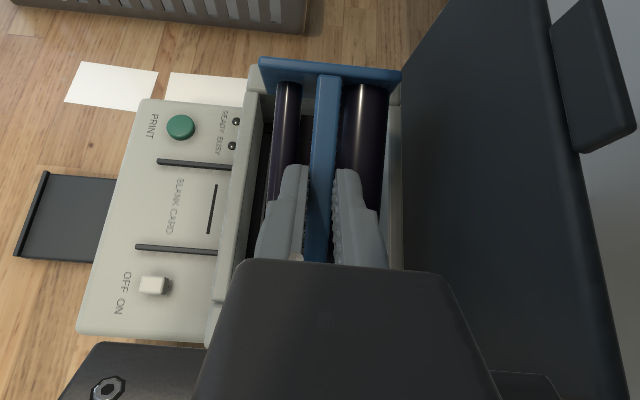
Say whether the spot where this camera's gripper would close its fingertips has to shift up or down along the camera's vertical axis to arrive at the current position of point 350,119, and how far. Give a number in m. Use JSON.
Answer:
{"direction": "up", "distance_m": 0.032}

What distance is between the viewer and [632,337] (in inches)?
8.66

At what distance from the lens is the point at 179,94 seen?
38.1cm

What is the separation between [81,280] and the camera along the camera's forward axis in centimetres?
31.1

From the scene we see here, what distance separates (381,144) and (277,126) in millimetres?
54

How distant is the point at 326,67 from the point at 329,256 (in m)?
0.093

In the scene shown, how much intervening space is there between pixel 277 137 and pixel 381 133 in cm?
5.4

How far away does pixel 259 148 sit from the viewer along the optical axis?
10.47 inches

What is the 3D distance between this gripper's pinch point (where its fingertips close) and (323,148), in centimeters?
1.6

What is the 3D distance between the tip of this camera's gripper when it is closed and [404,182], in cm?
6.7

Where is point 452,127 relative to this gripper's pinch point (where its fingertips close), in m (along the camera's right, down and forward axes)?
(0.063, -0.027, 0.000)

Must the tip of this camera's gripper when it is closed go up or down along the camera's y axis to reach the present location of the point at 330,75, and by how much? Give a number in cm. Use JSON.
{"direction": "up", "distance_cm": 5.1}

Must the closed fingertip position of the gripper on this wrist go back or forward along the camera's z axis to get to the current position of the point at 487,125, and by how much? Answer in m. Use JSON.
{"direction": "back", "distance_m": 0.025}

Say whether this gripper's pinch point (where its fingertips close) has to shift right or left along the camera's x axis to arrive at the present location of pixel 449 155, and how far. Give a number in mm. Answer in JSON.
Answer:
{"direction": "right", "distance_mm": 62}

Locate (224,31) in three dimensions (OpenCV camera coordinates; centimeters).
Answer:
(-11.3, -20.0, 41.6)

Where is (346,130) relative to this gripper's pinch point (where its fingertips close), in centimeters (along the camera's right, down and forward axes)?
(1.3, -2.7, 1.0)

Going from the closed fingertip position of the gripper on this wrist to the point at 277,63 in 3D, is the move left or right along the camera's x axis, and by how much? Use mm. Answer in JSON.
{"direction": "left", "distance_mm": 21}

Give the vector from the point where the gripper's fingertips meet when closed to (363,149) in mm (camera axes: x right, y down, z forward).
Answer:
(21, -17, 6)

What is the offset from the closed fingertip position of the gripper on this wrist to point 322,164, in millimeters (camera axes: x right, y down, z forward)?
(1, -8, -3)

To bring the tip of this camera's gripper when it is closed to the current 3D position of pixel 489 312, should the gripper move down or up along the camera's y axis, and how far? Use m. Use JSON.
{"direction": "down", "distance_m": 0.049}
